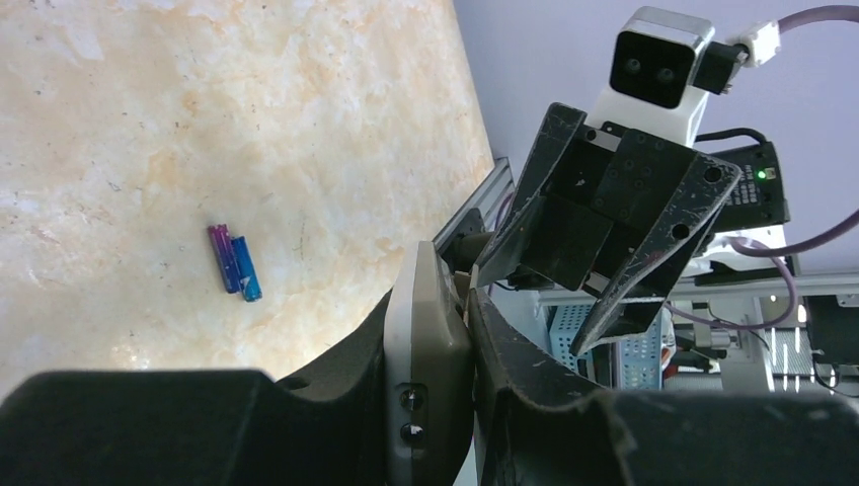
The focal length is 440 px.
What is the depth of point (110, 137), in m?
0.222
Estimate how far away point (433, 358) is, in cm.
9.6
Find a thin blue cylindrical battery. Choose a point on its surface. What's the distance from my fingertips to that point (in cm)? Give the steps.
Where the fingertips would meet: pixel (436, 300), depth ≈ 14.9 cm
Thin blue cylindrical battery: pixel (251, 293), depth ≈ 28.0 cm
Forward = object depth − fingertip depth = 28.0 − 14.9 = 13.1 cm
Right of the fingertips ≈ -11.9 cm
Down from the fingertips ≈ 1.3 cm
Total distance = √(forward² + right² + down²) = √(13.1² + (-11.9)² + 1.3²) = 17.7 cm
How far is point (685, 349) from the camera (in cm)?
104.1
